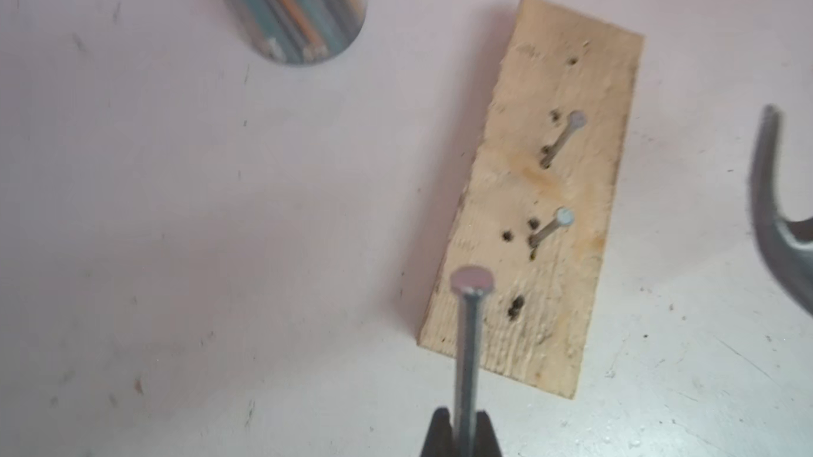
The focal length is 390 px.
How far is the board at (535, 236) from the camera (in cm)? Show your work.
Real span ≈ 19.9 cm
Opposite edges: (494, 371), (601, 21)
Span in the image = √((601 - 494)² + (371 - 21)²) = 366 px
Distance = focal length · real span / span in the image = 390 · 19.9 / 366 = 21.2 cm
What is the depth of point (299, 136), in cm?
24.4
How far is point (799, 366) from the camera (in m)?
0.240
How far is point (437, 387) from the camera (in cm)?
21.8
